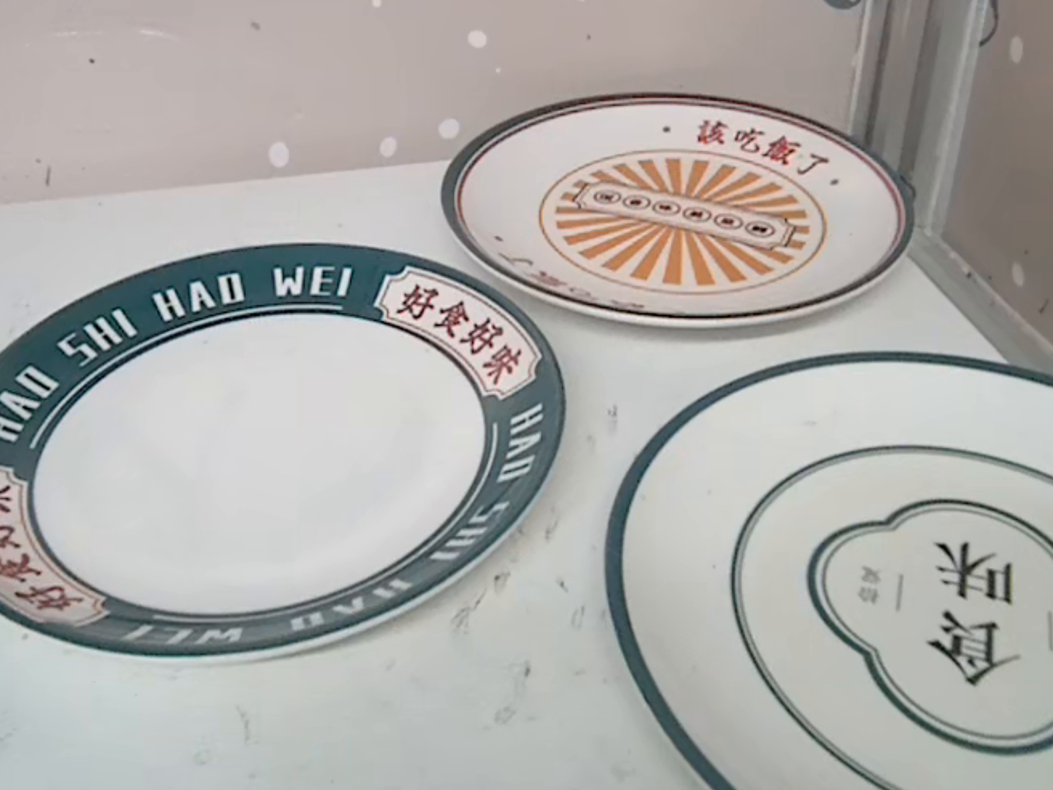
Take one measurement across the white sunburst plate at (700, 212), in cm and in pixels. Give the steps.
Real size ≈ 17.8 cm
Edges: (441, 196), (911, 225)
Size in the image = sqrt((911 - 441)^2 + (225 - 196)^2) = 471 px
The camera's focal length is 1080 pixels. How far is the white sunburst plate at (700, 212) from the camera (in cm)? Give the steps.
Distance = focal length * real size / size in the image = 1080 * 17.8 / 471 = 40.8 cm
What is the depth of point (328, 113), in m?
0.494
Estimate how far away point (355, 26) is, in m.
0.478
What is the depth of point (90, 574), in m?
0.283
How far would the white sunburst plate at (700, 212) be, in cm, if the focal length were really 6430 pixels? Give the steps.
Distance = focal length * real size / size in the image = 6430 * 17.8 / 471 = 243.0 cm
